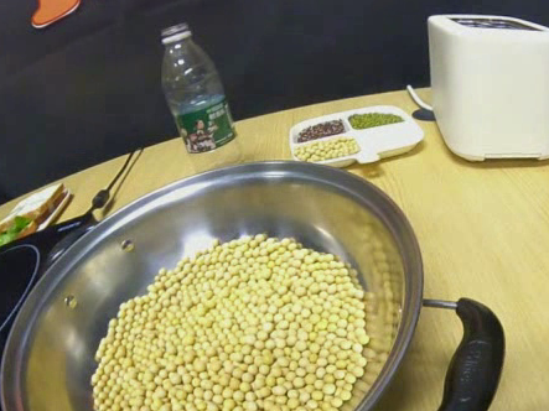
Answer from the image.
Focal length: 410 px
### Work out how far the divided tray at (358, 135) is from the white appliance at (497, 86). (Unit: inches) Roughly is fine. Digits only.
7

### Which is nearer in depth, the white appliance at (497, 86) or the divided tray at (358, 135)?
white appliance

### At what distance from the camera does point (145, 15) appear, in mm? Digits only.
603

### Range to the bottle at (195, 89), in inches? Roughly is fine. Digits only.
15

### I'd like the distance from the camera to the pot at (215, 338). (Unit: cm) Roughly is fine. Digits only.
23

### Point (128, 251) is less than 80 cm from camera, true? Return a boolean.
True

